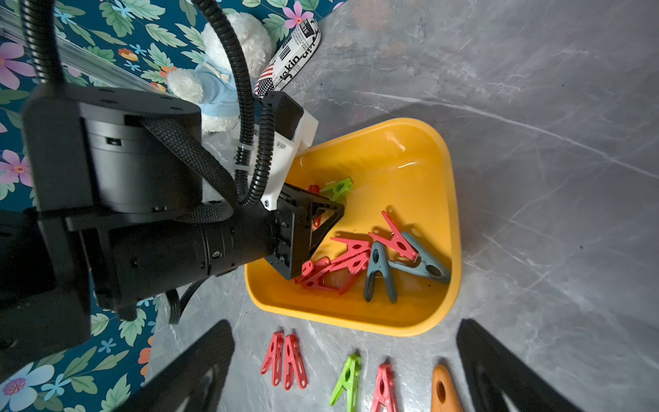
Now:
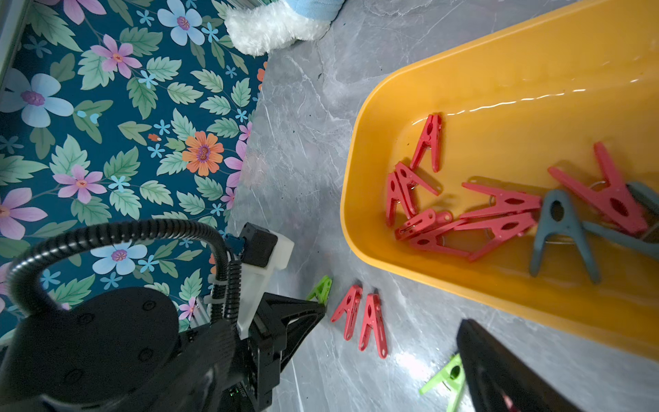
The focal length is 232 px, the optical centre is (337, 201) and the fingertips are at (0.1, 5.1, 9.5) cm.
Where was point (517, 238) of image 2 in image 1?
[361, 270]
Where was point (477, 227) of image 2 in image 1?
[341, 267]
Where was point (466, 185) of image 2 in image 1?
[332, 238]
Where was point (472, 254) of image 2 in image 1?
[340, 287]
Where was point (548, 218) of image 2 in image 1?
[372, 261]
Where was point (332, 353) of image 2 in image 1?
[266, 405]
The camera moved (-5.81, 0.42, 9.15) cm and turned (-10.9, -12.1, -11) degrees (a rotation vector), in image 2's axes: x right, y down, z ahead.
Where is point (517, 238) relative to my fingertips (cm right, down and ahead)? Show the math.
In image 1: (361, 270)
Lens distortion: small
Without the rotation = (361, 270) rotated by (10.9, 12.1, 11) degrees = (401, 234)
Disparity in x = 401 - 517 = -116 px
Pixels from centre = 401 - 337 = 64 px
Depth = (focal length × move right - pixels from centre × move ahead) / disparity = (232 × (-5.81) - 64 × 9.15) / (-116) = (-1347.92 - 585.6) / (-116) = -1933.52 / (-116) = 16.7 cm
Right of the camera ≈ 13.0 cm
Down from the camera ≈ 2.5 cm
Offset = (right, down, depth) - fingertips = (13.0, 2.5, 16.7) - (0.1, 5.1, 9.5) = (12.9, -2.6, 7.2) cm
Between the fingers? no
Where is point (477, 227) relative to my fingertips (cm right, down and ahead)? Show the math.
In image 1: (341, 267)
Lens distortion: small
Without the rotation = (341, 267) rotated by (10.9, 12.1, 11) degrees = (381, 226)
Disparity in x = 381 - 477 = -96 px
Pixels from centre = 381 - 337 = 44 px
Depth = (focal length × move right - pixels from centre × move ahead) / disparity = (232 × (-5.81) - 44 × 9.15) / (-96) = (-1347.92 - 402.6) / (-96) = -1750.52 / (-96) = 18.2 cm
Right of the camera = (x - centre x) × depth / focal length = (477 - 337) × 18.2 / 232 = 11.0 cm
Down from the camera = (y - centre y) × depth / focal length = (227 - 201) × 18.2 / 232 = 2.0 cm
Offset = (right, down, depth) - fingertips = (11.0, 2.0, 18.2) - (0.1, 5.1, 9.5) = (10.9, -3.1, 8.7) cm
Between the fingers? no
